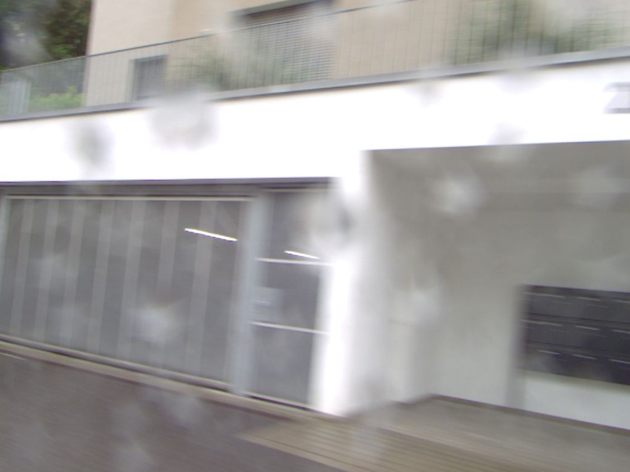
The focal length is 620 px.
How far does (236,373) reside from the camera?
6.88 meters

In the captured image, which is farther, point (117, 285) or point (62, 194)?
point (62, 194)

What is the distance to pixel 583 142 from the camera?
5.28 meters

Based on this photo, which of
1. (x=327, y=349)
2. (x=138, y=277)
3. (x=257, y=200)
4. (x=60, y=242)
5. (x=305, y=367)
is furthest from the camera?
(x=60, y=242)

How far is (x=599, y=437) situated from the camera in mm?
6849

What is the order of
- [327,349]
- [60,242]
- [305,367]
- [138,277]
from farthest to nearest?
[60,242] > [138,277] > [305,367] > [327,349]

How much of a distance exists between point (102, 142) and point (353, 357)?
4392 mm

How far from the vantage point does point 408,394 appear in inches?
287

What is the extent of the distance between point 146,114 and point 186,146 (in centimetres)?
83

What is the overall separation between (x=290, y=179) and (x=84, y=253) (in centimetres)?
352

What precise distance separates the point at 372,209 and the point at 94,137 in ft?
13.4

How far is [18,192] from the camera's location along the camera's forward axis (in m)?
9.27

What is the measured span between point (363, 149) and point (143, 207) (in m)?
3.23

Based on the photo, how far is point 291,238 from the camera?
675cm

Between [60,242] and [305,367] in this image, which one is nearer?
[305,367]

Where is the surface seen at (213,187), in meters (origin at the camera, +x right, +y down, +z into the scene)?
(-1.25, -0.56, 7.43)

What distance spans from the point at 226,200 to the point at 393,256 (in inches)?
107

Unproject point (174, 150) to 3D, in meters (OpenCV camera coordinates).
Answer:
(-1.71, -0.99, 7.40)

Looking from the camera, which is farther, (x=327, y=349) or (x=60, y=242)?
(x=60, y=242)

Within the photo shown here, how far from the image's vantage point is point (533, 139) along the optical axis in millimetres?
5475

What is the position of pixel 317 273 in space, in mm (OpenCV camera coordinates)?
(14, 386, 6534)

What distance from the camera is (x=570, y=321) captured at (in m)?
7.40

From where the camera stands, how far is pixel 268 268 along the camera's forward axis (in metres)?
6.87
